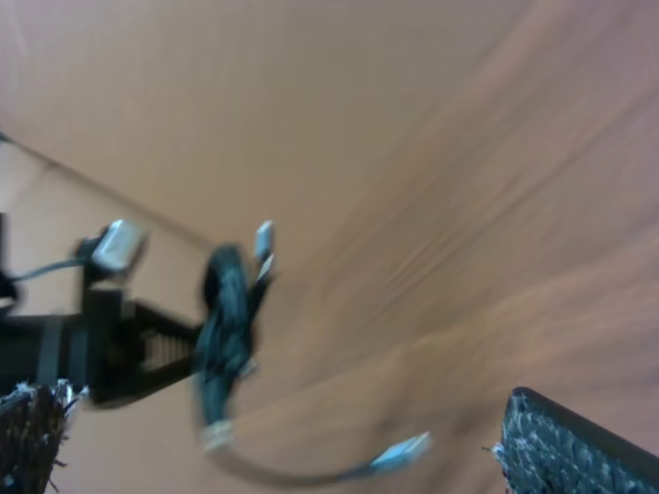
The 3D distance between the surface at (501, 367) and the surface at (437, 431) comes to 0.072 m.
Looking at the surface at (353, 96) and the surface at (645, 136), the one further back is the surface at (353, 96).
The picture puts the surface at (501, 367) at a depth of 0.315 m.
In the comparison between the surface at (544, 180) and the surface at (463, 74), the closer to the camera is the surface at (544, 180).
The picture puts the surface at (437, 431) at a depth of 0.340 m.
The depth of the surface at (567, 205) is 0.332 m.
